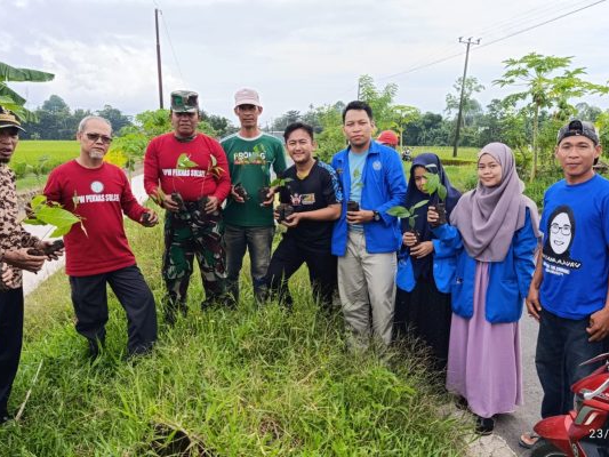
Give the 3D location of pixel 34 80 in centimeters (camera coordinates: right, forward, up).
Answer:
(-254, 466, 139)

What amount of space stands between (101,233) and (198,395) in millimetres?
1334

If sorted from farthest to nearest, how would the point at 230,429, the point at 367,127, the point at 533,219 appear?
the point at 367,127 → the point at 533,219 → the point at 230,429

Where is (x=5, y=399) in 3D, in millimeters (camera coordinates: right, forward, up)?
(-1882, 3117, -1074)

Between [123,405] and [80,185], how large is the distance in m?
1.47

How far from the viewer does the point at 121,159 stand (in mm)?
5953

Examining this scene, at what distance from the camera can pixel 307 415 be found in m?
2.67

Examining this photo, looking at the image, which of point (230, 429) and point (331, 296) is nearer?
point (230, 429)

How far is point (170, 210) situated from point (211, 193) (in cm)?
34

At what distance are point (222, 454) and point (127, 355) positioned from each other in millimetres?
1542

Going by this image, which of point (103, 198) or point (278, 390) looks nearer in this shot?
point (278, 390)

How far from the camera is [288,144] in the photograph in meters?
3.68

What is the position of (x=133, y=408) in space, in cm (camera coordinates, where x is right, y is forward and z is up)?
(-95, 272, -99)

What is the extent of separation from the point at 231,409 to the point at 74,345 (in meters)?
1.87

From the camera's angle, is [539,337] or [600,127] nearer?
[539,337]

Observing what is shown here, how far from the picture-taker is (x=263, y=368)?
3.18m

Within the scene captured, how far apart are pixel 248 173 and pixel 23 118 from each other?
1.77 meters

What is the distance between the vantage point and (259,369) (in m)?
3.17

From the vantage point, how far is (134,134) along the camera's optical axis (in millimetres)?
7269

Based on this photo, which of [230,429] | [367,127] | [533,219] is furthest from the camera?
[367,127]

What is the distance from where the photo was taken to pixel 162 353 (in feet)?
10.9

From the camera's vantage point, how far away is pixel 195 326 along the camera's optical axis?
3821 mm

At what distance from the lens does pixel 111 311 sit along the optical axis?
4.58 metres
